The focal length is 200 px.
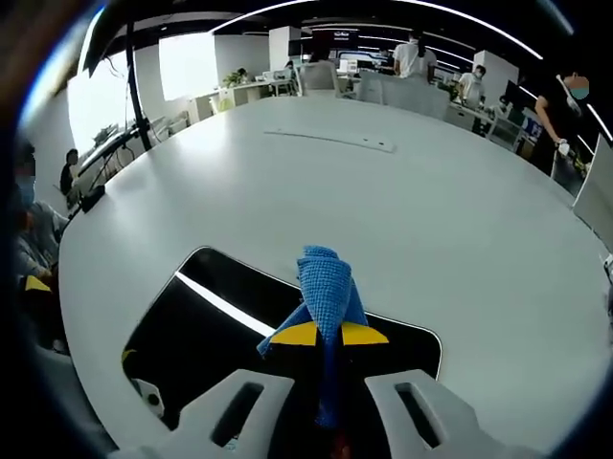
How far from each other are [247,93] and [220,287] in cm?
428.7

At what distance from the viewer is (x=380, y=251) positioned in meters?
0.179

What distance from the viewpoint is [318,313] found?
9.7cm

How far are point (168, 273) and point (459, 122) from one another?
9.609ft

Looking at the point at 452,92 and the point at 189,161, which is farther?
the point at 452,92

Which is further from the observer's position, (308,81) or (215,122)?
(308,81)

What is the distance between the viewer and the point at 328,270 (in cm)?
11.1

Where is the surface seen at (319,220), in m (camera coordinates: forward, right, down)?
(0.208, 0.001, -0.013)

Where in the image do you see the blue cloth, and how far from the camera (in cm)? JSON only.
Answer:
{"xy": [326, 287], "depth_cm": 10.4}

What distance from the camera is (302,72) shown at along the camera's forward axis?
1.575m

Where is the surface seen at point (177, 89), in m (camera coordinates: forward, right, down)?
(2.879, -3.235, -3.296)

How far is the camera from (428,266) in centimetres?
16.5

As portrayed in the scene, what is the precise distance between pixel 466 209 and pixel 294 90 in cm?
433.3

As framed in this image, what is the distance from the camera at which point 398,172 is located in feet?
0.942

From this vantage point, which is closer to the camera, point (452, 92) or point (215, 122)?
point (215, 122)

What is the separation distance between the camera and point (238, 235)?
0.193 metres

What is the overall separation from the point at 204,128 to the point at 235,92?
11.421 feet

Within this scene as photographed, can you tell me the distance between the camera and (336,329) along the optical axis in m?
0.093
